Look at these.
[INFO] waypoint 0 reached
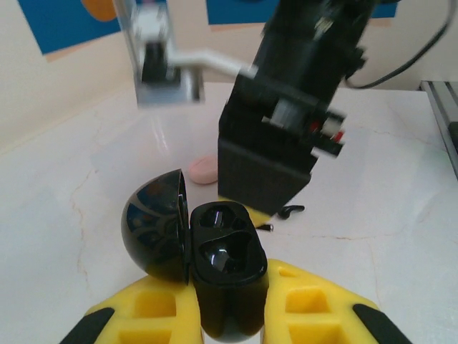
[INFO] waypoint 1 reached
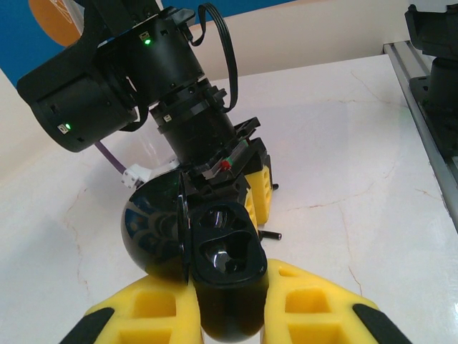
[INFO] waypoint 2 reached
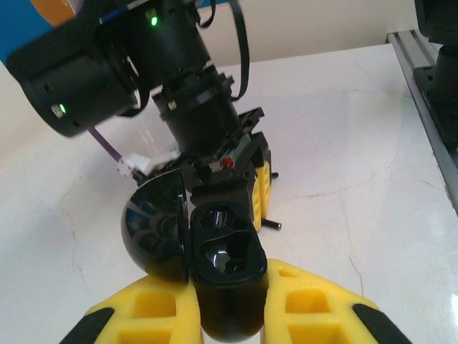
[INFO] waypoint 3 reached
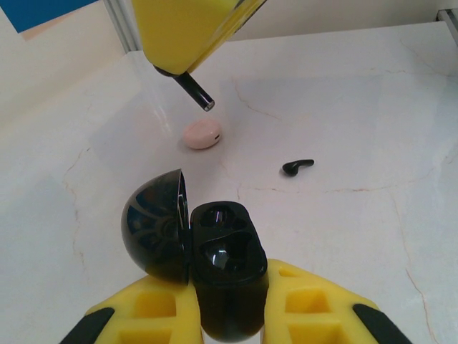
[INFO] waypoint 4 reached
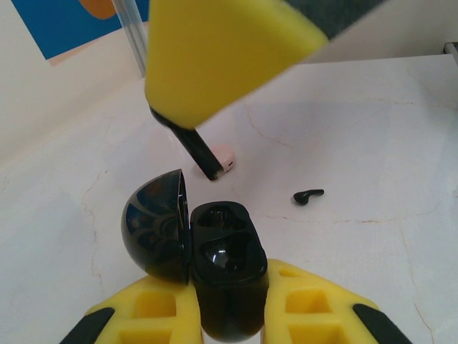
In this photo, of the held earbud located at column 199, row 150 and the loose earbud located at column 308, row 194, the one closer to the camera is the held earbud.
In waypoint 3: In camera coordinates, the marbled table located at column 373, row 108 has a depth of 13 inches.
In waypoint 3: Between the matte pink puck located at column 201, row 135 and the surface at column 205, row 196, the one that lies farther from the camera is the matte pink puck located at column 201, row 135.
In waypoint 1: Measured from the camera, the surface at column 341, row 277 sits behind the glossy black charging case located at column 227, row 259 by 6 inches.
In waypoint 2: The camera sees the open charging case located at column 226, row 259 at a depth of 3 inches.
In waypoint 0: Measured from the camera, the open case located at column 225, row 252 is 3 inches away.
